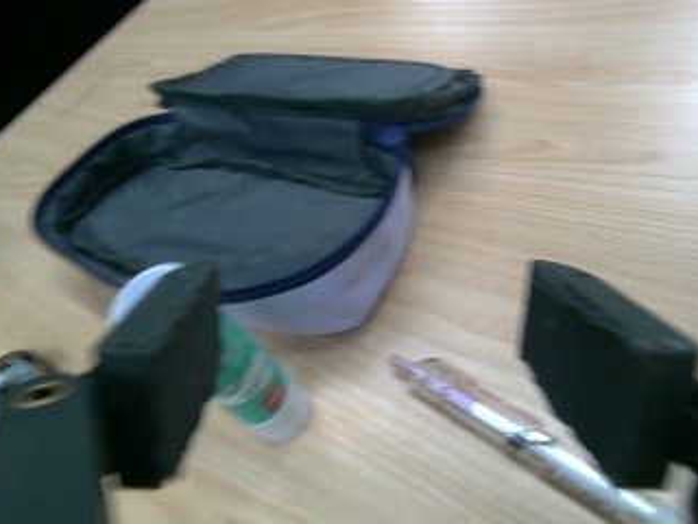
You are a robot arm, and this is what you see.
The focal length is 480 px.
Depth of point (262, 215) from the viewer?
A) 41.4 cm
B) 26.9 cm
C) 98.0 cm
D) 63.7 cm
B
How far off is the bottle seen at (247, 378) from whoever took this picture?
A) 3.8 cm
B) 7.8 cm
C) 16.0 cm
C
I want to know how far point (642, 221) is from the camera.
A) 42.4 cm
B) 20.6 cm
B
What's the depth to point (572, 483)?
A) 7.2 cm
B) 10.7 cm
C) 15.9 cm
C
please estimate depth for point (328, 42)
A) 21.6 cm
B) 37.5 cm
B
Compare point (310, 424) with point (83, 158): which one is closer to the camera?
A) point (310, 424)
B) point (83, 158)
A
